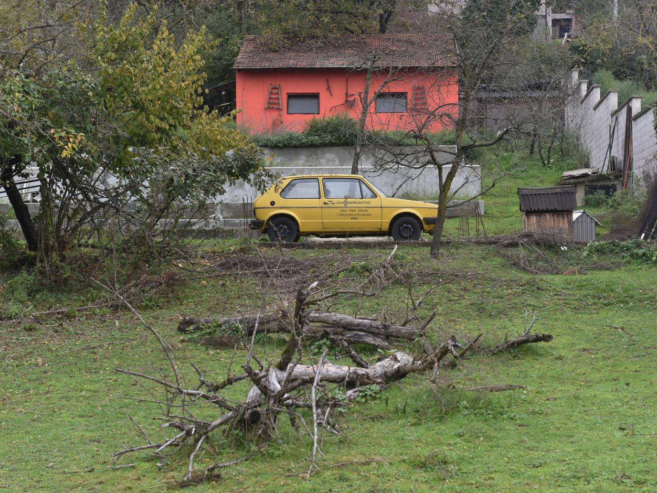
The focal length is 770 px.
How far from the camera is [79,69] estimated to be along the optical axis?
39.3ft

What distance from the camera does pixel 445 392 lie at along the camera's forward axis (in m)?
6.86

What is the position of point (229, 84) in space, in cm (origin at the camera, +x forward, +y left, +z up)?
(3402, 435, 709)

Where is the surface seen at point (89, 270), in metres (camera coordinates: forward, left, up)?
(13.01, 4.01, -0.40)

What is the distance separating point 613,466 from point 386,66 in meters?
23.8

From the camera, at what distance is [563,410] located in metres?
6.78

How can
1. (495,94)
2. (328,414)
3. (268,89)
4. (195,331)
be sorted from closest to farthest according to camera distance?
(328,414) → (195,331) → (495,94) → (268,89)

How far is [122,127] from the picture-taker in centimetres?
1271

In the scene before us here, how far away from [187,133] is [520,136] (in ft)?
21.2

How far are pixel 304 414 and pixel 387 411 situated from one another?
30.8 inches

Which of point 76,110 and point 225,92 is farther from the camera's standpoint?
point 225,92

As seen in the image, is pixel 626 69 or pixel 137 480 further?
pixel 626 69

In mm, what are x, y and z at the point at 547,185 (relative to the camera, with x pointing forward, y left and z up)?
(26456, -7513, 2101)

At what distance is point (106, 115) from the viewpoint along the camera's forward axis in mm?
12422

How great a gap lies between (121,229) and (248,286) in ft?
8.01

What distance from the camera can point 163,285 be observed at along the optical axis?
1248cm

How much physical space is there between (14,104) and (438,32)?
48.0 feet

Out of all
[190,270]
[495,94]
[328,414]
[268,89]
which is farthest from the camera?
[268,89]

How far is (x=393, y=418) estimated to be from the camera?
666cm

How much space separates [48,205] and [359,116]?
1828 cm

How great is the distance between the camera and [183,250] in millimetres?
13854

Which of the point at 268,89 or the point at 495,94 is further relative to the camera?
the point at 268,89

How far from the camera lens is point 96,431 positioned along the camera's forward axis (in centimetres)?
677
